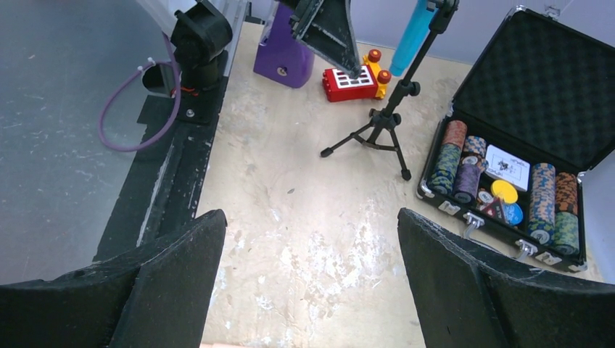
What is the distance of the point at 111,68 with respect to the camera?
1.885ft

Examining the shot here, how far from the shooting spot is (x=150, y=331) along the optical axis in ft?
0.27

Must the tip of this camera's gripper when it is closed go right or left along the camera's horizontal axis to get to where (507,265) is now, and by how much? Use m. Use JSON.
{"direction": "right", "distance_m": 0.051}

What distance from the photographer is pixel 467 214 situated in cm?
52.5

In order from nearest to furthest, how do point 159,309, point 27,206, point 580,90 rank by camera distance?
1. point 159,309
2. point 27,206
3. point 580,90

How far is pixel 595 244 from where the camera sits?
1.924 feet

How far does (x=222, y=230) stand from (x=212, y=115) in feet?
1.49

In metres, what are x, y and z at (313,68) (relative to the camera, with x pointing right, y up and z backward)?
(0.000, 0.241, -0.690)

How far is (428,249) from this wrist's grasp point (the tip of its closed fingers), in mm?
57

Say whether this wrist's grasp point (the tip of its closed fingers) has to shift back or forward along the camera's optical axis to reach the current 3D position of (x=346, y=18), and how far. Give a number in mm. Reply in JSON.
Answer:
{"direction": "forward", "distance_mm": 188}

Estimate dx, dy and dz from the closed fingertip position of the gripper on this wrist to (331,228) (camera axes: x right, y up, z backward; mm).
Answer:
(31, -53, -354)

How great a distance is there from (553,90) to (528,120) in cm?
6.6

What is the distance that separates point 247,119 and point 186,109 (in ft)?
0.35

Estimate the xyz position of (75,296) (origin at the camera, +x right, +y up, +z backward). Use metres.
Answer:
(-0.044, -0.022, -0.058)

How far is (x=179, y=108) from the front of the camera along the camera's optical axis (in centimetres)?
55.0

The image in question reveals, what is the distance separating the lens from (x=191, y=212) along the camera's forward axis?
470 millimetres

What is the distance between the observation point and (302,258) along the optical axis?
468 mm

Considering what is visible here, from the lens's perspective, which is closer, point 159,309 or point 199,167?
point 159,309

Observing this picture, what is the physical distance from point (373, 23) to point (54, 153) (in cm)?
72.1

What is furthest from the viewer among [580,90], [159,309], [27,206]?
[580,90]

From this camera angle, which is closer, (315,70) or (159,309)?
(159,309)

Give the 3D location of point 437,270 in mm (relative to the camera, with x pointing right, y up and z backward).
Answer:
(41, -30, -103)

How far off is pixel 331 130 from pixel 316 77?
0.14 meters

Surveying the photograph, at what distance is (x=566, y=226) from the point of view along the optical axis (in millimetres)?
537

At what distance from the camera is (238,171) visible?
1.716ft

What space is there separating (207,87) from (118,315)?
22.01 inches

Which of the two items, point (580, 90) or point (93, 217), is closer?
point (93, 217)
